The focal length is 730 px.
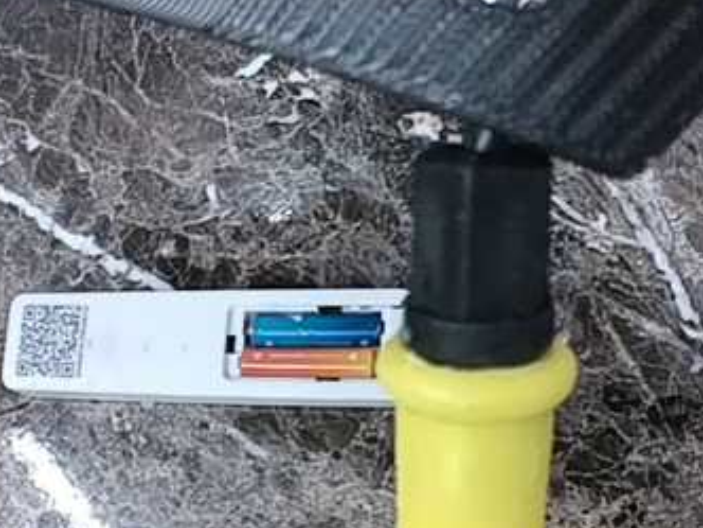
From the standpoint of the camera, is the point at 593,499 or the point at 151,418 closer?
the point at 593,499

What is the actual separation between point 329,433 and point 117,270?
10.3cm

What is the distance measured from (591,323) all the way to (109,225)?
0.605 feet

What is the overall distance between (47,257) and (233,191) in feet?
0.27

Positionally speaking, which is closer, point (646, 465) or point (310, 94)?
point (646, 465)

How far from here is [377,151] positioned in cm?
26.6

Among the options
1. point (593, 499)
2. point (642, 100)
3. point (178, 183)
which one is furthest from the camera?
point (178, 183)

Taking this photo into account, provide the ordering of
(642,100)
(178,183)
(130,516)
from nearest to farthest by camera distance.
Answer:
(642,100) < (130,516) < (178,183)

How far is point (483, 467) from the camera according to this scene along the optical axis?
0.207 feet

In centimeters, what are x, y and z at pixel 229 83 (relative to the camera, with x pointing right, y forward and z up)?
(-5.0, 28.7, 7.3)

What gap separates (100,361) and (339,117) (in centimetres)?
12.4

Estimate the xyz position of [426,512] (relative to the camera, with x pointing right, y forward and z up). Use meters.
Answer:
(0.007, 0.066, -0.024)

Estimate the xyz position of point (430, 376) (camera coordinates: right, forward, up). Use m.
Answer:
(0.007, 0.063, -0.010)

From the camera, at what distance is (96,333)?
0.783 ft

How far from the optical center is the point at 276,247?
26.1 centimetres

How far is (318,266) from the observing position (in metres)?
0.26

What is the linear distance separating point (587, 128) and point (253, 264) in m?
0.21

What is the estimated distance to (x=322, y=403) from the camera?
226 millimetres

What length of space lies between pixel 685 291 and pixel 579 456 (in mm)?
69

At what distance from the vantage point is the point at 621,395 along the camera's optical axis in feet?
0.74

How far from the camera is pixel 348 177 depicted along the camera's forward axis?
0.869ft

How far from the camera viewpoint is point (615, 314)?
23.3 cm

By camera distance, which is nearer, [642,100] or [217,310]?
[642,100]
